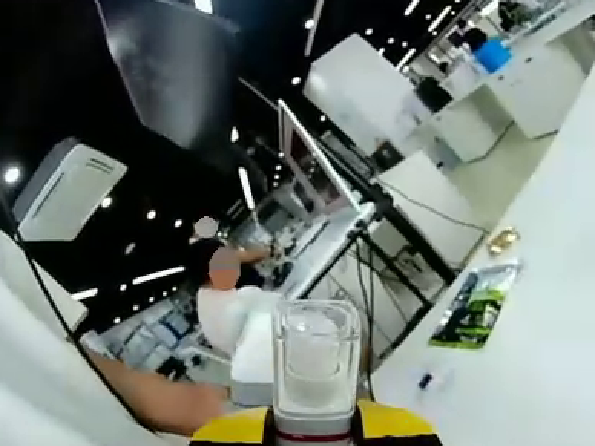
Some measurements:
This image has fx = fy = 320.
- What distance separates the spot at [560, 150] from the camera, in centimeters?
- About 48.9 cm.
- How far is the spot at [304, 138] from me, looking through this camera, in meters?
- About 0.560 m.
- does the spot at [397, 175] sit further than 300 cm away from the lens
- No.
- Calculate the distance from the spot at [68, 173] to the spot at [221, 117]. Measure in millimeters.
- About 2094 mm.
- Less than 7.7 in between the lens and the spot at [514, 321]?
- No.
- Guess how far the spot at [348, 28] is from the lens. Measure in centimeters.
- About 441.8 cm.
